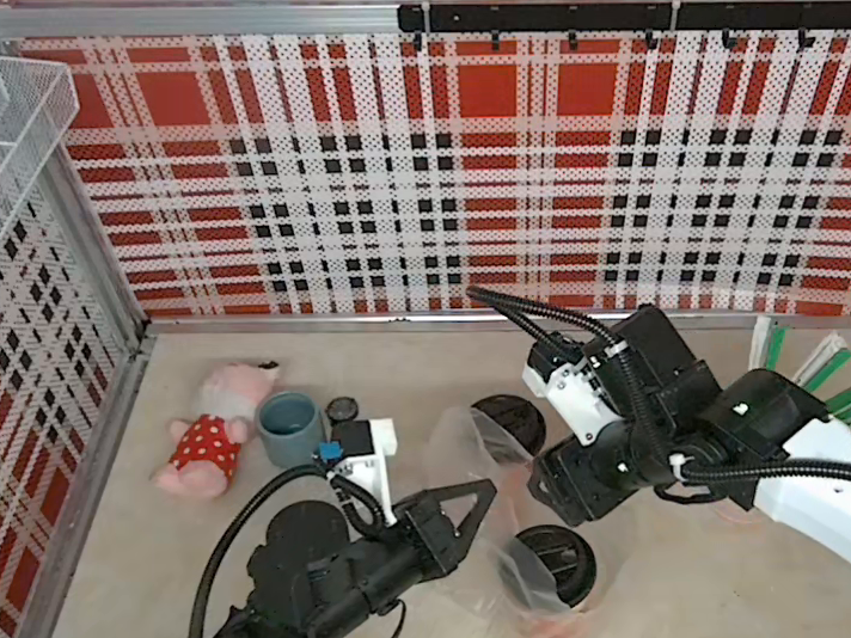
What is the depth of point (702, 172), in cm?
111.2
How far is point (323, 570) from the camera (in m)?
0.60
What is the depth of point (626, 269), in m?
1.25
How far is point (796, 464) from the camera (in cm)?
53.4
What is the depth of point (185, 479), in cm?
99.9
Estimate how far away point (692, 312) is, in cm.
128.1
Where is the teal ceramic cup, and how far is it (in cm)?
(286, 416), 105.7 cm
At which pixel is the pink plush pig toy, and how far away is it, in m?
(203, 459), 1.009 m
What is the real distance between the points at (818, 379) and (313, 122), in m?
0.65
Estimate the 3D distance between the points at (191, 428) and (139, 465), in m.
0.10
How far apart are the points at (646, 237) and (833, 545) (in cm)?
74.0
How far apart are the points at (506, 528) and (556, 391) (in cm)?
16.9
